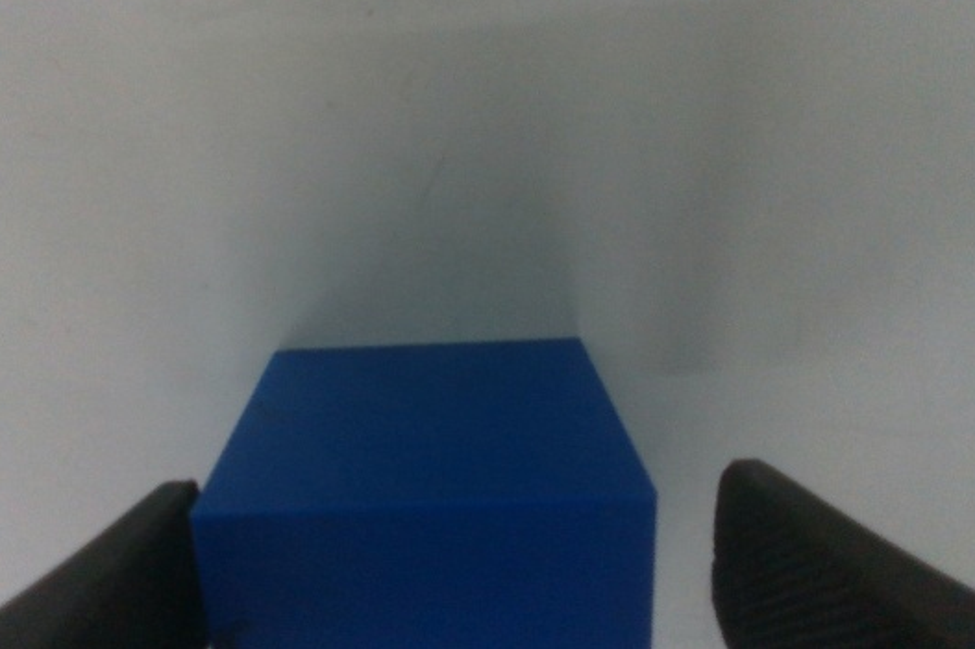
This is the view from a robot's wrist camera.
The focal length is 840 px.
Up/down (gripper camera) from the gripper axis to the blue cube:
up
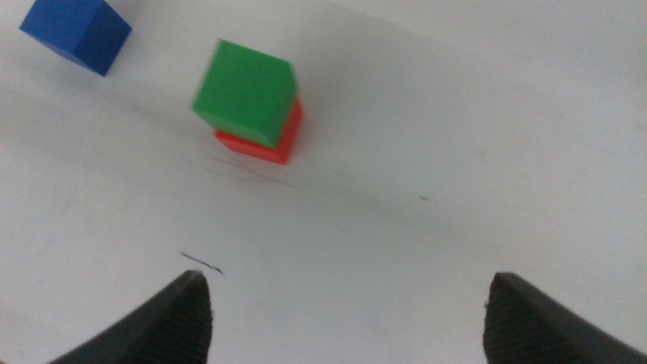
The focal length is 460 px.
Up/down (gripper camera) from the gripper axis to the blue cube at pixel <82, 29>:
up
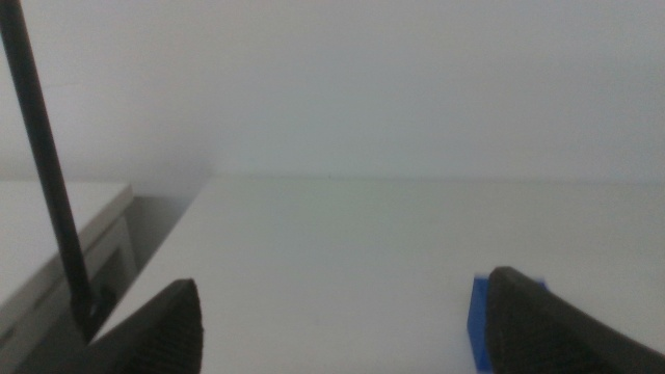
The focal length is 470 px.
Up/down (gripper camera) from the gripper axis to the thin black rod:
up
